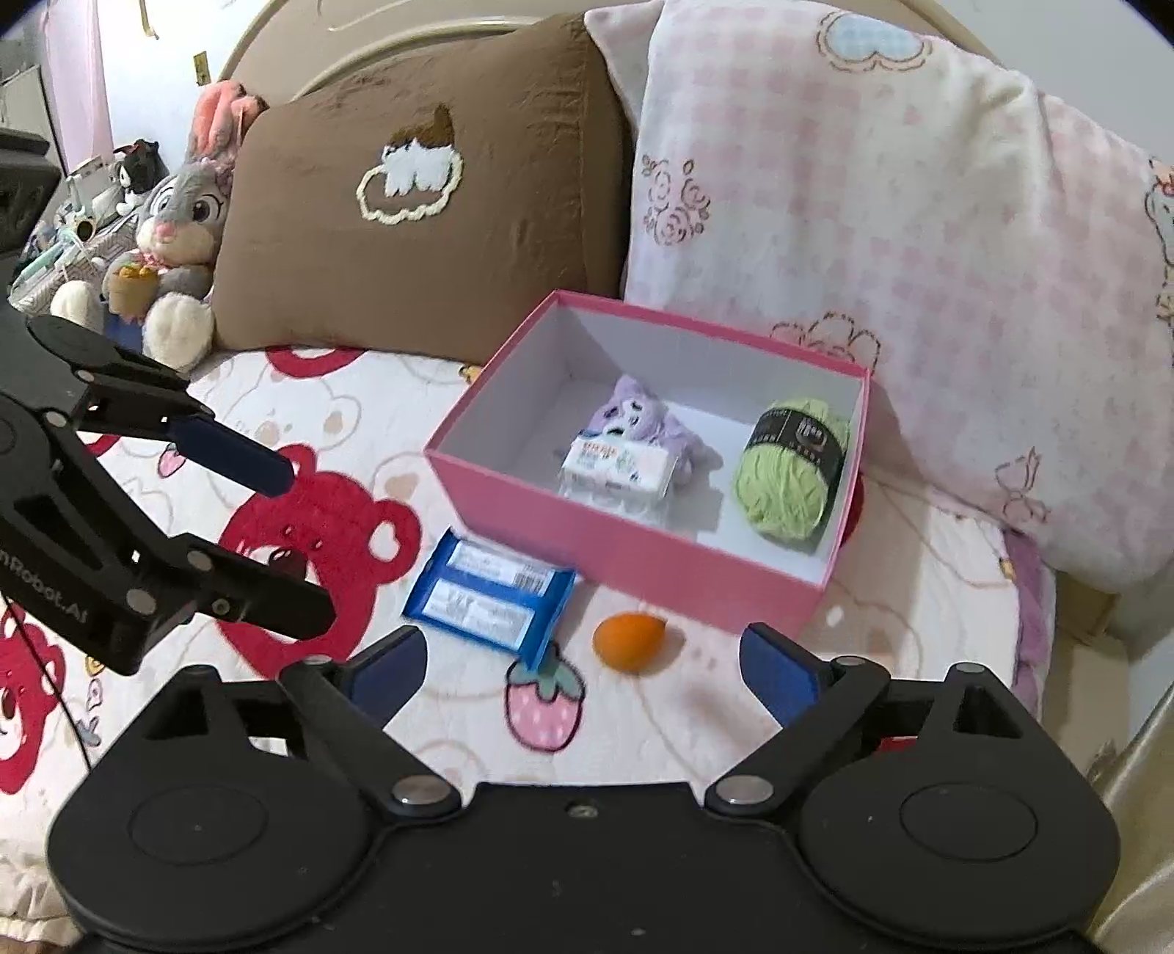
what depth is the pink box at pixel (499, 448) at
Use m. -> 0.463 m
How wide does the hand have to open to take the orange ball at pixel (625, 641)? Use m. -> 0.046 m
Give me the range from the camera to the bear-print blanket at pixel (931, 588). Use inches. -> 14.6 in
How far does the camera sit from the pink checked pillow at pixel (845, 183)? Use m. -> 0.297 m
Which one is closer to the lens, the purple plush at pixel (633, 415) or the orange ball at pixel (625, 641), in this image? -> The orange ball
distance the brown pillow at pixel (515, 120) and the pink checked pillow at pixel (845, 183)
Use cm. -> 27.0 cm
